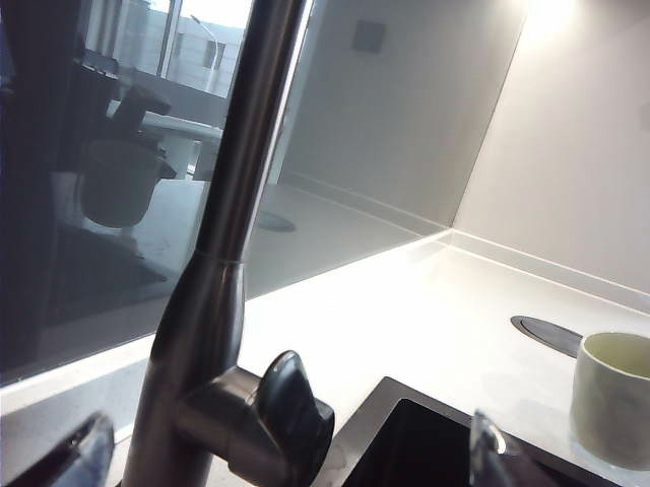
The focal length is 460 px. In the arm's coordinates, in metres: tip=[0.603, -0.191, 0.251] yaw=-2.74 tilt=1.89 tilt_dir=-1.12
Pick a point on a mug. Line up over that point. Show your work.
Mug: at (612, 396)
Spot straight below the gripper: below the picture
Offset right in the picture ≈ 0.269 m
Offset up in the picture ≈ 0.273 m
Picture right, in the arm's axes = (cos(yaw), sin(yaw)) = (cos(-2.74), sin(-2.74)) = (-0.920, -0.391)
Picture up, in the arm's axes = (-sin(yaw), cos(yaw)) = (0.391, -0.920)
Move = offset right × picture right + offset up × picture up = 0.269 × (-0.920, -0.391) + 0.273 × (0.391, -0.920) = (-0.141, -0.356) m
New position = tip + move = (0.603, -0.191) + (-0.141, -0.356) = (0.462, -0.547) m
Distance to move = √((-0.141)² + (-0.356)²) = 0.383 m
Lined up already (within 0.02 m)? 0.383 ≥ 0.02, so no
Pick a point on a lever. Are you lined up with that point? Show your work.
Lever: at (289, 411)
Spot straight below the gripper: below the picture
Offset right in the picture ≈ 0.000 m
Offset up in the picture ≈ 0.056 m
Picture right, in the arm's axes = (cos(yaw), sin(yaw)) = (cos(-2.74), sin(-2.74)) = (-0.920, -0.391)
Picture up, in the arm's axes = (-sin(yaw), cos(yaw)) = (0.391, -0.920)
Move = offset right × picture right + offset up × picture up = 0.000 × (-0.920, -0.391) + 0.056 × (0.391, -0.920) = (0.022, -0.052) m
New position = tip + move = (0.603, -0.191) + (0.022, -0.052) = (0.625, -0.243) m
Distance to move = √(0.022² + (-0.052)²) = 0.056 m
Lined up (within 0.02 m)? 0.056 ≥ 0.02, so no
